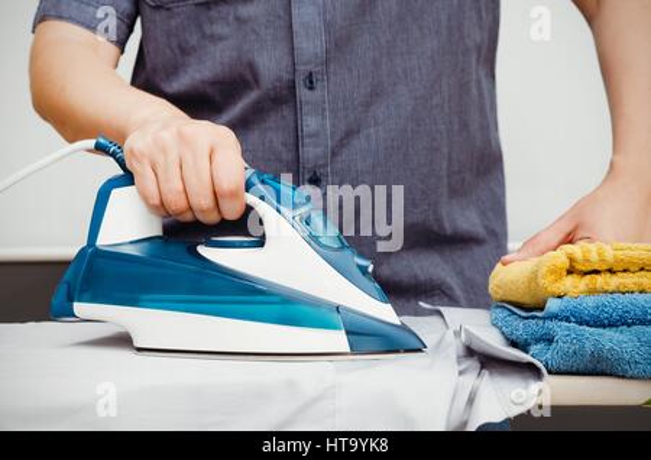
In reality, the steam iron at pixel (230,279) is 14.4 centimetres wide.
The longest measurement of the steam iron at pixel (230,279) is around 27.5 centimetres.
